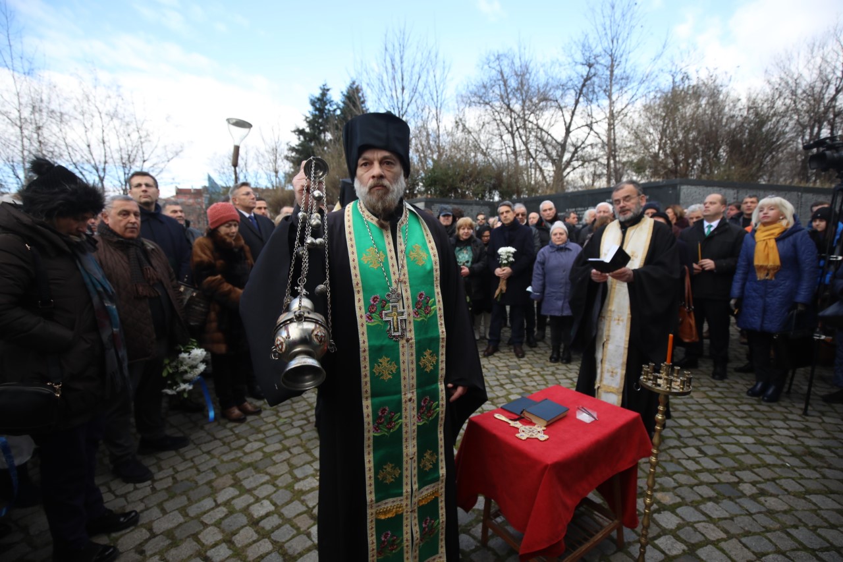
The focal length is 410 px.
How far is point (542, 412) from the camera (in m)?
2.371
